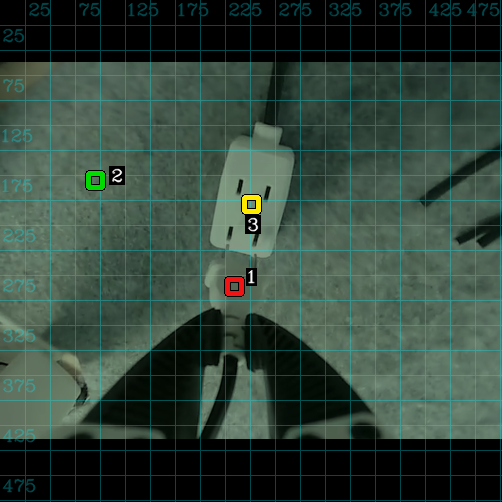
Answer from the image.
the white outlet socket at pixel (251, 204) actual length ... 0.055 m
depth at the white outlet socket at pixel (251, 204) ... 0.149 m
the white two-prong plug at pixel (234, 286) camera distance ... 0.131 m
